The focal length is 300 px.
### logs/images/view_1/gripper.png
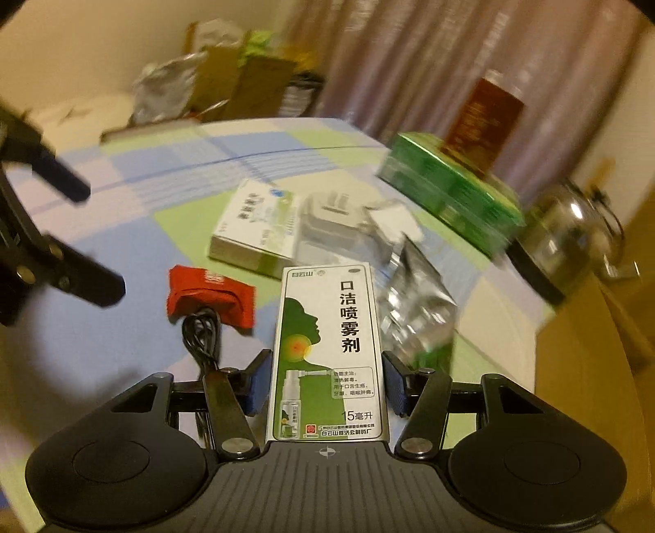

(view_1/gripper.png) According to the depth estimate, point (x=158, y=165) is 11.4 inches from the camera.
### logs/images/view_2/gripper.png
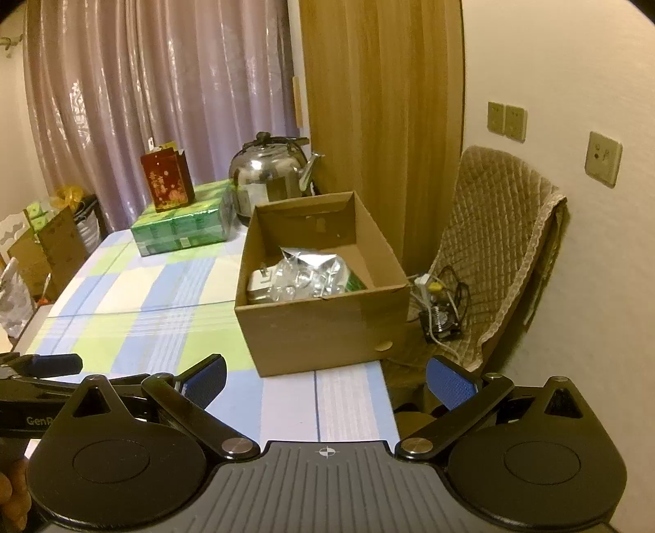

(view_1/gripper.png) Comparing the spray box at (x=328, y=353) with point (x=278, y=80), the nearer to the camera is the spray box at (x=328, y=353).
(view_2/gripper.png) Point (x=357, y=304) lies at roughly 14.0 inches from the camera.
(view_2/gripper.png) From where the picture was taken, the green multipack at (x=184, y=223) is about 27.7 inches away.
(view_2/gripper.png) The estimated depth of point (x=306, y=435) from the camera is 13.5 inches.
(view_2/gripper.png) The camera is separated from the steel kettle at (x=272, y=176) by 29.1 inches.
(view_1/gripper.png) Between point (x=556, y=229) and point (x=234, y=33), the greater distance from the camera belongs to point (x=234, y=33).
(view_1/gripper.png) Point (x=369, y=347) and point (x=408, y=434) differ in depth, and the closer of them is point (x=408, y=434).
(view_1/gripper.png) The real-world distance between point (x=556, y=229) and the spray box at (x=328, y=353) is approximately 21.3 inches.
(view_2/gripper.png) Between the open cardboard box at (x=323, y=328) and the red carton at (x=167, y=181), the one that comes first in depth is the open cardboard box.
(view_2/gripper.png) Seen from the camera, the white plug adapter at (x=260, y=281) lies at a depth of 16.4 inches.
